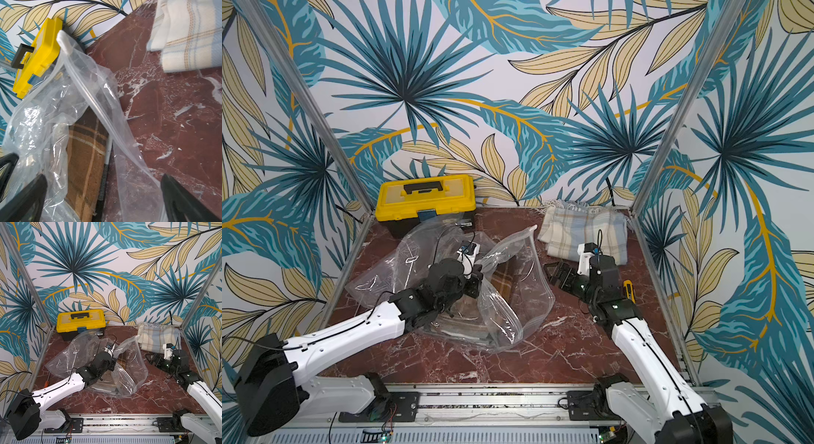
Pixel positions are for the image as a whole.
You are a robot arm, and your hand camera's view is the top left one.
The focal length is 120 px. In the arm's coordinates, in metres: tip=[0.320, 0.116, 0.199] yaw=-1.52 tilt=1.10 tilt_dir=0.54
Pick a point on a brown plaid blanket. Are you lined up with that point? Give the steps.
Brown plaid blanket: pixel (87, 153)
Going straight down, the gripper lands at: (175, 176)
Offset right in the picture ≈ -0.175 m
Offset up in the picture ≈ 0.045 m
Picture right, in the arm's axes = (cos(yaw), sin(yaw)) = (cos(-1.52), sin(-1.52)) = (0.051, -0.999)
Picture up, in the arm's axes = (-sin(yaw), cos(yaw)) = (0.999, 0.051)
Move = offset right × picture right + offset up × picture up = -0.175 × (0.051, -0.999) + 0.045 × (0.999, 0.051) = (0.036, 0.177) m
Target = tip + move = (0.320, 0.116) + (0.036, 0.177) = (0.356, 0.293) m
Length of the move = √(0.036² + 0.177²) = 0.181 m
Lined up (within 0.02 m)? 0.181 ≥ 0.02, so no
